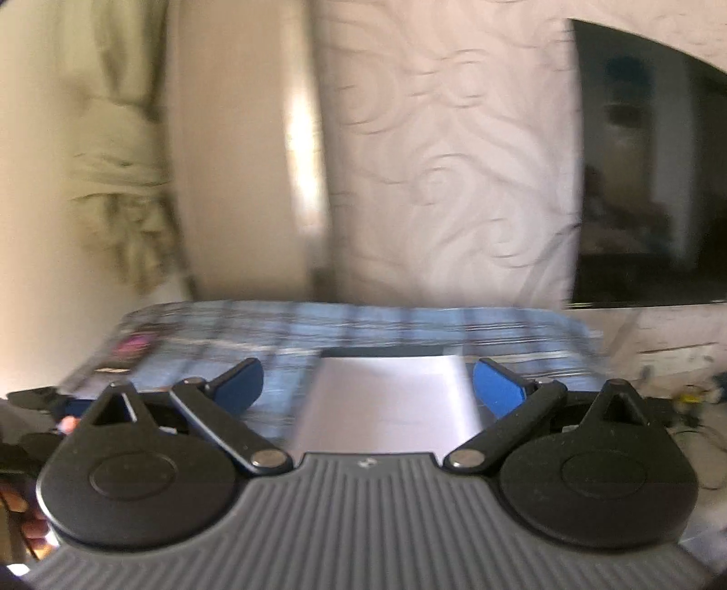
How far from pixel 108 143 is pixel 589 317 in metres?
1.08

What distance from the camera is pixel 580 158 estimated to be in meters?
0.45

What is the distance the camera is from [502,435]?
0.06 m

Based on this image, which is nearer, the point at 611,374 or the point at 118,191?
the point at 611,374

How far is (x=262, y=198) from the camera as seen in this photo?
24.65 inches

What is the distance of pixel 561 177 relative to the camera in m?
0.55

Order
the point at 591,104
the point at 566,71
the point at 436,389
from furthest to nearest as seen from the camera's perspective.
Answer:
the point at 566,71 > the point at 591,104 > the point at 436,389

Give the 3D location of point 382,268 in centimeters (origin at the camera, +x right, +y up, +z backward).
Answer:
(2.9, 2.1, -68.6)

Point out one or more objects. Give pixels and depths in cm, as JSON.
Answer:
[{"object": "box", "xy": [386, 400], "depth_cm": 36.7}]

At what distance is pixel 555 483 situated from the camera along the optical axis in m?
0.04

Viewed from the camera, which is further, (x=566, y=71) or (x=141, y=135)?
(x=141, y=135)

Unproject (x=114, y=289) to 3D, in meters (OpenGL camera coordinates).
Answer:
(-0.600, -0.024, -0.632)

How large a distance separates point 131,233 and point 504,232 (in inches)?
30.37

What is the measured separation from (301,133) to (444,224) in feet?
1.02

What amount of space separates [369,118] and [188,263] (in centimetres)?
51.1

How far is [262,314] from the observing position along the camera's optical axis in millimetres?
560

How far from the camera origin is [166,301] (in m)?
0.75

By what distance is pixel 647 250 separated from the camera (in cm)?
47.5
